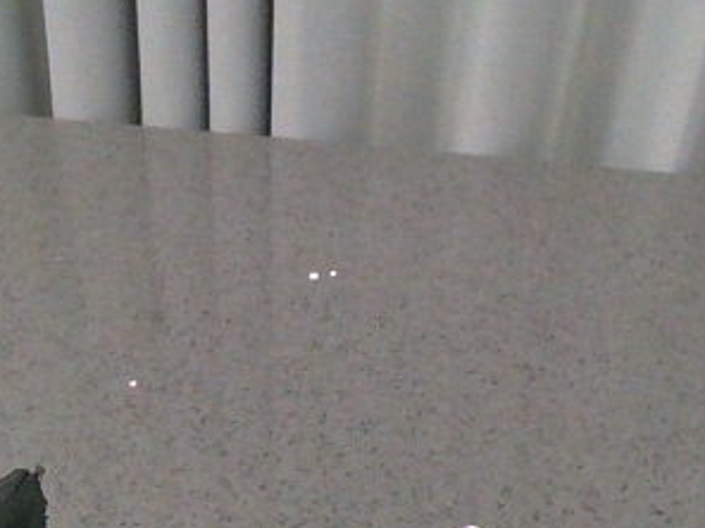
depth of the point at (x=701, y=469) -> 42.5 centimetres
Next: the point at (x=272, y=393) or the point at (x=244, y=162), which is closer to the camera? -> the point at (x=272, y=393)
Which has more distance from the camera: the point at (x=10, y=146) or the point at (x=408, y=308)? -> the point at (x=10, y=146)
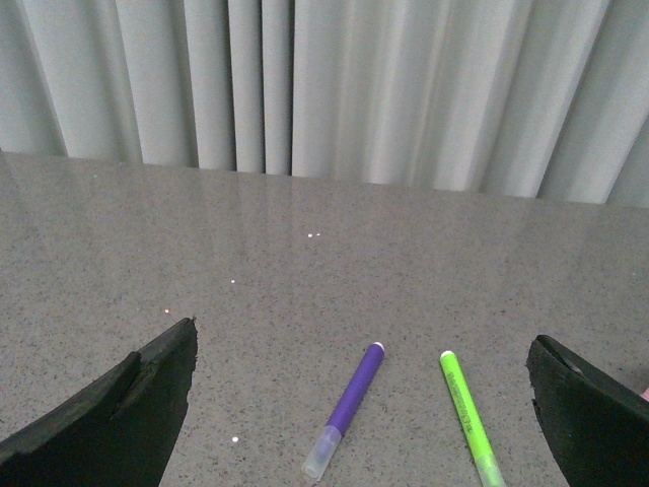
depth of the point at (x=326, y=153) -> 69.2 centimetres
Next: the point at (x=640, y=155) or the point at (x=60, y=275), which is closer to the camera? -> the point at (x=60, y=275)
